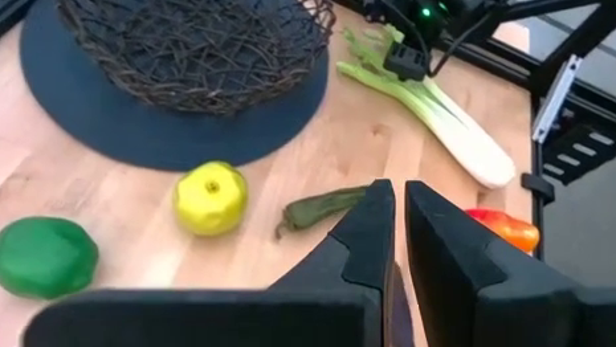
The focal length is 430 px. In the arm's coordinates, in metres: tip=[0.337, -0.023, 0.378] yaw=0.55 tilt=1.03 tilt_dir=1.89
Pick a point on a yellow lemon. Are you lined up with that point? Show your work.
Yellow lemon: pixel (209, 200)
Where the gripper would land if lowered vertically: below the picture
Gap right in the picture ≈ -0.045 m
Gap up in the picture ≈ 0.138 m
Picture right, in the arm's axes = (cos(yaw), sin(yaw)) = (cos(0.55), sin(0.55)) = (0.853, 0.523)
Picture up, in the arm's axes = (-sin(yaw), cos(yaw)) = (-0.523, 0.853)
Move = gap right * picture right + gap up * picture up = -0.045 * (0.853, 0.523) + 0.138 * (-0.523, 0.853) = (-0.111, 0.094) m
Goal = tip + move = (0.337, -0.023) + (-0.111, 0.094) = (0.226, 0.071) m
Length of the move = sqrt((-0.111)^2 + 0.094^2) = 0.145 m
Lined up (within 0.02 m)? 0.145 >= 0.02, so no
